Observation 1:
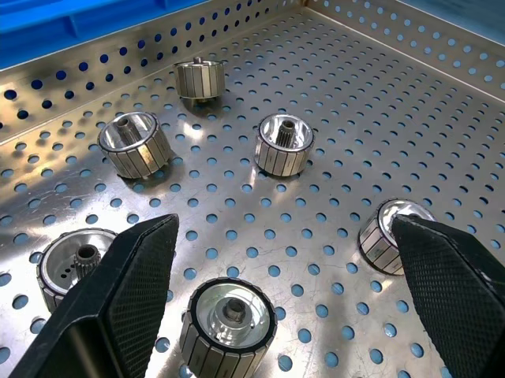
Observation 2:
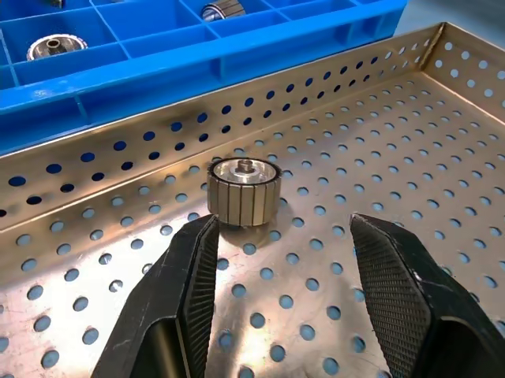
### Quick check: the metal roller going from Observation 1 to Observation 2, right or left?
Right

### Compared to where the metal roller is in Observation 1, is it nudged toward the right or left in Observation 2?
Right

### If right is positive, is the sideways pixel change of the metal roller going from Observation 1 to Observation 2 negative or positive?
Positive

